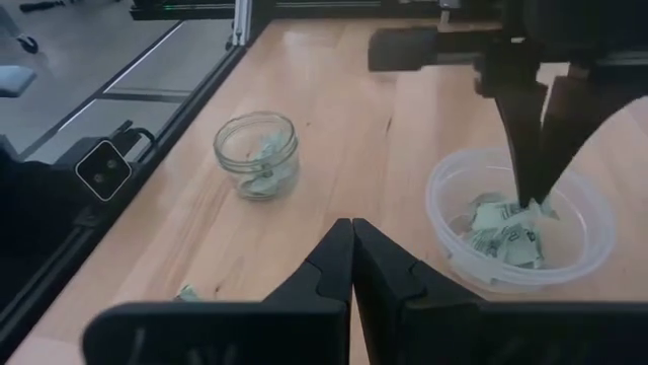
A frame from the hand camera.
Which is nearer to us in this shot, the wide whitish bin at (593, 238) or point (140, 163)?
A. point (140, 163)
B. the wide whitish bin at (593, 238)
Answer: B
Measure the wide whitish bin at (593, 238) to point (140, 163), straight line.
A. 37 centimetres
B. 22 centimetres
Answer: A
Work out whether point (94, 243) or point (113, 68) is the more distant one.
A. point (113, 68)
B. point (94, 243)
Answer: A
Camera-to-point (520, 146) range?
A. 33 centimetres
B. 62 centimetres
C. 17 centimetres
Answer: C
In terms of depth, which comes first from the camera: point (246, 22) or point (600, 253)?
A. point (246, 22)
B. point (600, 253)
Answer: B
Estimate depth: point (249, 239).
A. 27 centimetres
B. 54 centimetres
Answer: A
